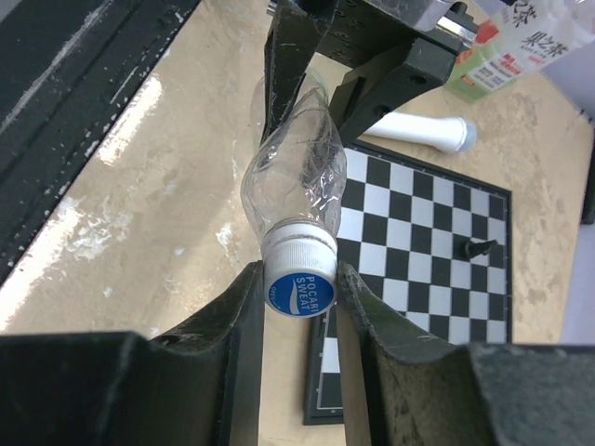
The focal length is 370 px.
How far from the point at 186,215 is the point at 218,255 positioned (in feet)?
0.166

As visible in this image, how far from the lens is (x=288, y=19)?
0.142 m

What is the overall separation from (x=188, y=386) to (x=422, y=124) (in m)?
0.476

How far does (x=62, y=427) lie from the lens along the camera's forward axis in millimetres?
30

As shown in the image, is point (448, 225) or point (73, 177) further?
point (448, 225)

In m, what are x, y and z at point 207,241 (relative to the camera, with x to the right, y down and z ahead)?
(-0.097, 0.012, 0.364)

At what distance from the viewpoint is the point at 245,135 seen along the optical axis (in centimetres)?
39.6

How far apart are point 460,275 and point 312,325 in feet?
0.730

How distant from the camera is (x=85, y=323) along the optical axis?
310mm

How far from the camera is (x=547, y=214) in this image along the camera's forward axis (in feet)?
2.025

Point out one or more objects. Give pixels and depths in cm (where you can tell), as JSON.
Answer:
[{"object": "blue-and-white cap", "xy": [299, 279], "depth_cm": 13.2}, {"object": "clear bottle", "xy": [293, 177]}]

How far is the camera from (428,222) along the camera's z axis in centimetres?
46.6

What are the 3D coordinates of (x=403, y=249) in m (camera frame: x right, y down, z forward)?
(0.120, 0.025, 0.443)

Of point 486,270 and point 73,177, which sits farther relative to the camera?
point 486,270

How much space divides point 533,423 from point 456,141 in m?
0.506

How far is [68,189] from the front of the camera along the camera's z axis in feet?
1.043

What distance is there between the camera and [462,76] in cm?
51.1

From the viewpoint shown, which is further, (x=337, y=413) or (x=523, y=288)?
(x=523, y=288)
